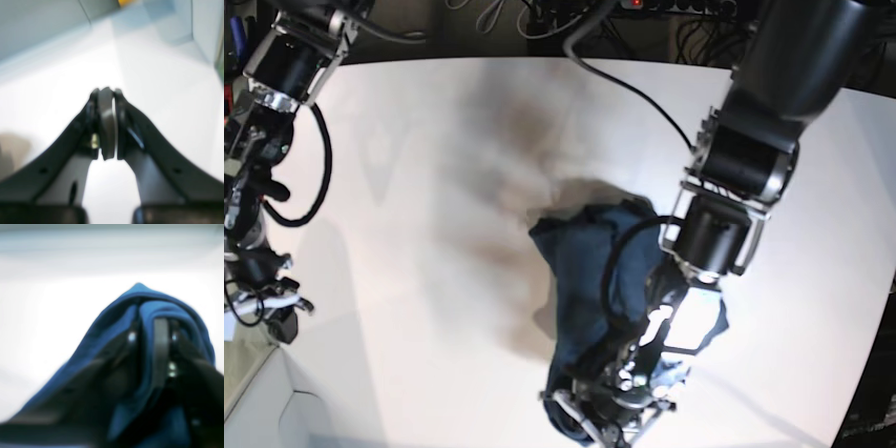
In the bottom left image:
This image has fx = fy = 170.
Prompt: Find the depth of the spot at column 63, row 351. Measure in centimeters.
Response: Around 28.6 centimeters.

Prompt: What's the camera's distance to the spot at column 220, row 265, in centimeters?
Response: Close to 33.7 centimeters.

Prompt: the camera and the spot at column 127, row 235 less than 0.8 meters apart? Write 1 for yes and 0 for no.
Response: 1

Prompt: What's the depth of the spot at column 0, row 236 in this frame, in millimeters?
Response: 413 millimeters.

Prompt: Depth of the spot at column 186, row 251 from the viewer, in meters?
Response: About 0.363 meters from the camera.

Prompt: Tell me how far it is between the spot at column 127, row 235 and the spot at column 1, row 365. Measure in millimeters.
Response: Somewhere around 357 millimeters.

